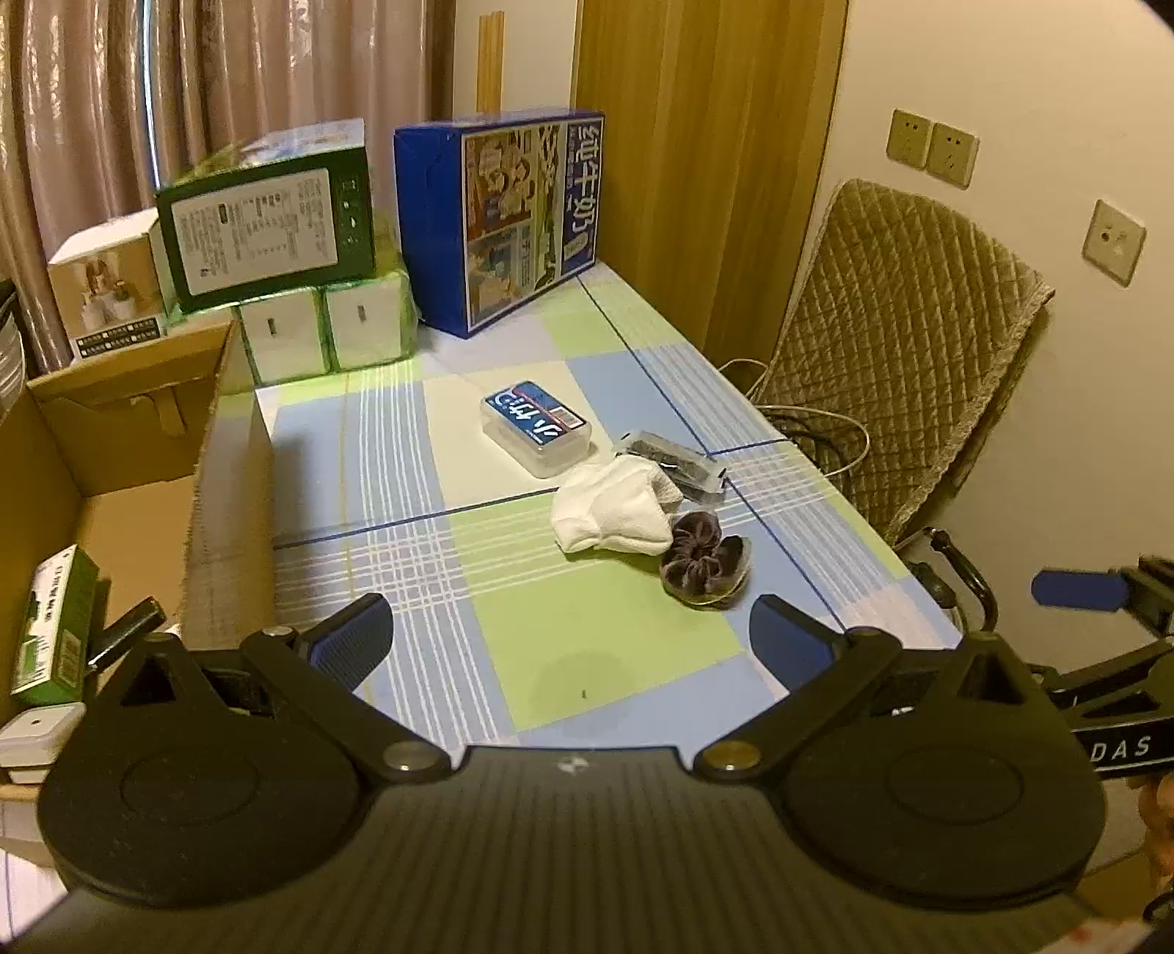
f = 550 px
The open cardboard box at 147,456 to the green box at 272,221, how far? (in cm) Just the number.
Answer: 23.0
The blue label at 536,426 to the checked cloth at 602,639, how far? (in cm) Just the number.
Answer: 17.4
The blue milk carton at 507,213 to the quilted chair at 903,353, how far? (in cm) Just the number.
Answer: 61.9
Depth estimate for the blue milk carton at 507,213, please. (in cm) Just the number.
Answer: 54.0
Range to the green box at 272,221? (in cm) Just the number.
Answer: 39.7
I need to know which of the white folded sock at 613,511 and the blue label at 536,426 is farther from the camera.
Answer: blue label
